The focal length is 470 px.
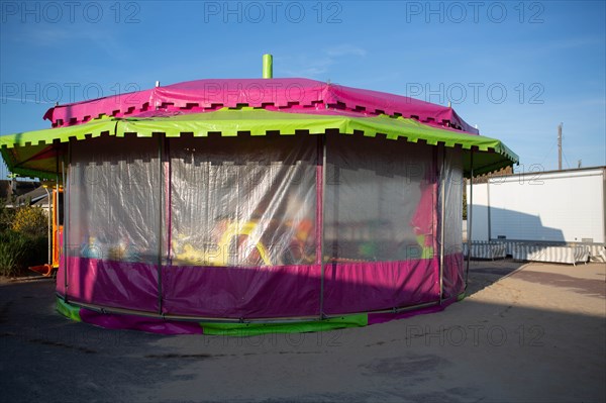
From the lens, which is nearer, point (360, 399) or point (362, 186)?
point (360, 399)

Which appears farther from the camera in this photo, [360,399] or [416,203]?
[416,203]

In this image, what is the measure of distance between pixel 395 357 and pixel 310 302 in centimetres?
165

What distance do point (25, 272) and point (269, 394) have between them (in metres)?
12.3

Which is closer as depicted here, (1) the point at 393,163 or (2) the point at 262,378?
(2) the point at 262,378

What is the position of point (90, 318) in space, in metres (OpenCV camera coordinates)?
(-3.45, 1.90, 7.61)

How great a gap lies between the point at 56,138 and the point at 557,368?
24.0ft

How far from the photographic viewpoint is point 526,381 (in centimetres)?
493

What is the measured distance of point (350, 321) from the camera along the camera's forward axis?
7207mm

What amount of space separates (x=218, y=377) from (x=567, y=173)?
60.6ft

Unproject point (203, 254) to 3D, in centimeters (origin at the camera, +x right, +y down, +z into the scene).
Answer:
(-152, 80, 714)

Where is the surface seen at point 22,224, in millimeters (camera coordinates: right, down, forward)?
(-12397, 1027, 20734)

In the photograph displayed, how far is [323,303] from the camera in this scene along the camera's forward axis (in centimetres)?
709

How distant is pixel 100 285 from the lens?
7.68 metres

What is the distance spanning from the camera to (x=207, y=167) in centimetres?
717

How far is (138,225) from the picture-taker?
7.48 metres

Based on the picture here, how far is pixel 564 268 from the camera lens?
53.0 ft

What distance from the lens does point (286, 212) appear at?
23.3 ft

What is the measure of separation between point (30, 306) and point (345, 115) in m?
7.13

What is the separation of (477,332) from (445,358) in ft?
4.63

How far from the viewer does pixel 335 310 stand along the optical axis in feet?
23.6
